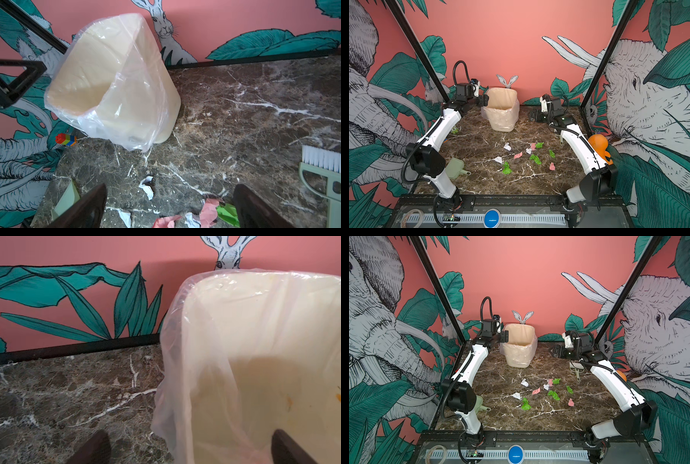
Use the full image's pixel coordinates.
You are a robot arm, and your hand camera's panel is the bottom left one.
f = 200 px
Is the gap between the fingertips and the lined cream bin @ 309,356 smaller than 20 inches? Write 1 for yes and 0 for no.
1

